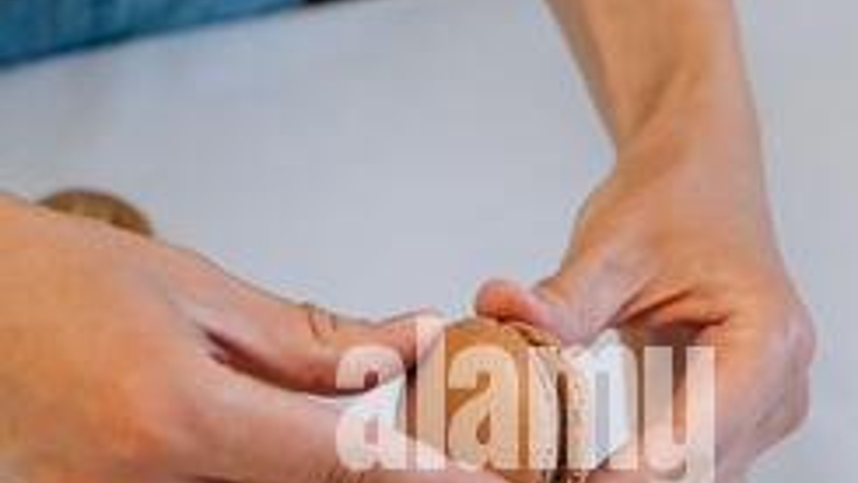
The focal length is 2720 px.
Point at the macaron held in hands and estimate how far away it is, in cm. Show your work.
Position in the image: (506, 407)
Opposite edges: (432, 348), (586, 474)
Size in the image = √((586 − 432)² + (474 − 348)²) = 199 px
Real size ≈ 4.2 cm
Depth = focal length × real size / size in the image = 2720 × 4.2 / 199 = 57.4 cm
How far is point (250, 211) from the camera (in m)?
0.757
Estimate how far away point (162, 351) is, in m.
0.529
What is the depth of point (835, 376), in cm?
70.2
